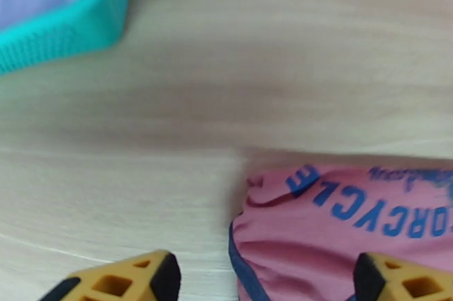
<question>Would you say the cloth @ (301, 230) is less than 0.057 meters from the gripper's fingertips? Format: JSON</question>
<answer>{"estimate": false}</answer>
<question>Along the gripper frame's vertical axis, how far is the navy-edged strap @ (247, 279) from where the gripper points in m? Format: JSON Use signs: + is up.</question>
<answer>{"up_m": -0.091}</answer>
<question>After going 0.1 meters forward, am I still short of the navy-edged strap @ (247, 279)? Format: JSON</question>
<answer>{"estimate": false}</answer>
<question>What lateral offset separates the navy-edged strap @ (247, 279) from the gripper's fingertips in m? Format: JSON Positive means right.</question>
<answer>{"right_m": -0.013}</answer>
